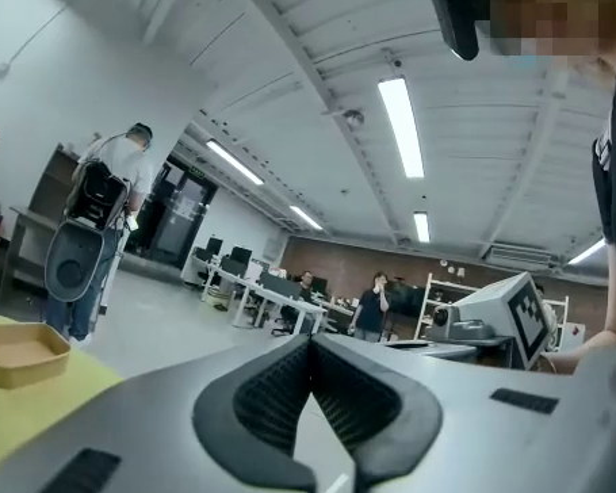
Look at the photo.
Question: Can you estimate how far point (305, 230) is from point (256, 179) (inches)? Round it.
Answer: 94 in

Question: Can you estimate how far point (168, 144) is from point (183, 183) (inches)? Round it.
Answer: 109 in

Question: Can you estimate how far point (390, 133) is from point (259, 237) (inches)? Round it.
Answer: 159 in

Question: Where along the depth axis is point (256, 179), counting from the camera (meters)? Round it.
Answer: 3.30 m

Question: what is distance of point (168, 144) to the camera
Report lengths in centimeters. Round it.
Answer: 178 cm

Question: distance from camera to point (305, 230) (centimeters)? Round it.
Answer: 543 cm

